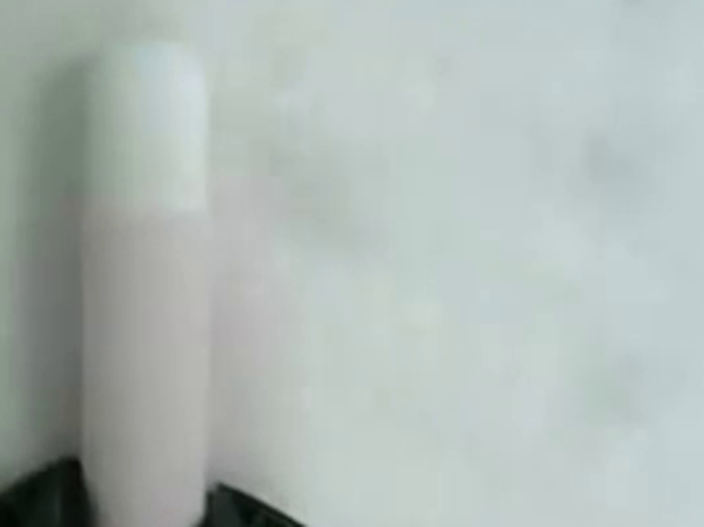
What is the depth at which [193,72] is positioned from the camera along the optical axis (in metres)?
0.119

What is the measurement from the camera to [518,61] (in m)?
0.126

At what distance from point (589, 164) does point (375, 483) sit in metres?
0.040

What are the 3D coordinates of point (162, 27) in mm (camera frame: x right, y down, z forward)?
(-19, -24, 120)

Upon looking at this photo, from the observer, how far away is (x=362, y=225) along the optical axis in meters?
0.125

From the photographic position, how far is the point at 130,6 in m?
0.119

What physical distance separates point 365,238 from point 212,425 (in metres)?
0.025

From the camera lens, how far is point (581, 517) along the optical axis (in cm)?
13.2

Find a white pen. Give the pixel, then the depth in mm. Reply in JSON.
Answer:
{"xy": [141, 280], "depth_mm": 120}

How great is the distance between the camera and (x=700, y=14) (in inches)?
5.08

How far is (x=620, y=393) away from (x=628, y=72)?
3.4cm

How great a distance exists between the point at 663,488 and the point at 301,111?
0.186 ft

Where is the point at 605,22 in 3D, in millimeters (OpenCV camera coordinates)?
(25, -24, 127)

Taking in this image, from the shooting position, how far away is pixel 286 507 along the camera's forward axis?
0.126 metres

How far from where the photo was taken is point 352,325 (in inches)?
4.95
